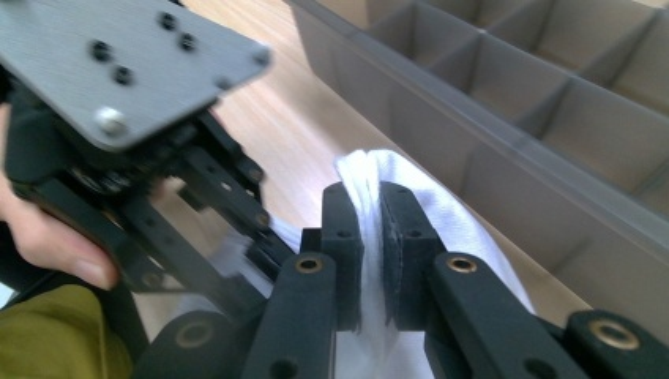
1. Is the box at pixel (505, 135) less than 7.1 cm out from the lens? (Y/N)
N
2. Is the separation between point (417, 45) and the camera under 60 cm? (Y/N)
Y
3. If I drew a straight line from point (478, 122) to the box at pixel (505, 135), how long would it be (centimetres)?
1.1 cm
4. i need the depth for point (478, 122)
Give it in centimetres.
13.2 cm
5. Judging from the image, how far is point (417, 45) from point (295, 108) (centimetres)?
10.4 cm
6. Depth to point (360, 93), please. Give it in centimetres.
22.8 cm
